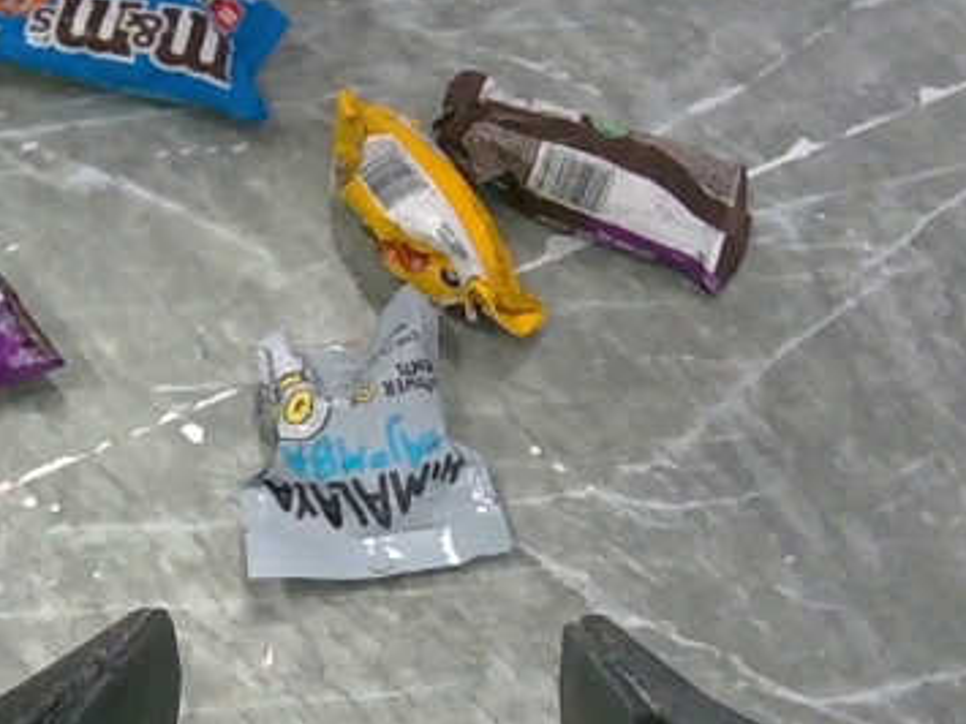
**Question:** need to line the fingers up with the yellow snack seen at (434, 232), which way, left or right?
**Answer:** Right, judging by the image.

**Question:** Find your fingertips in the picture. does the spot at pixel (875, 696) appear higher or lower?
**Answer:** In the picture, the spot at pixel (875, 696) appears lower than the fingertips.

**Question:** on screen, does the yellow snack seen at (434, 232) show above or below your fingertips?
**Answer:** In the photo, the yellow snack seen at (434, 232) is above the fingertips.

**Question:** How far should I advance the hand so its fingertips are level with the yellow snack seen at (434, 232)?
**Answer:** Looks like 22.9cm.

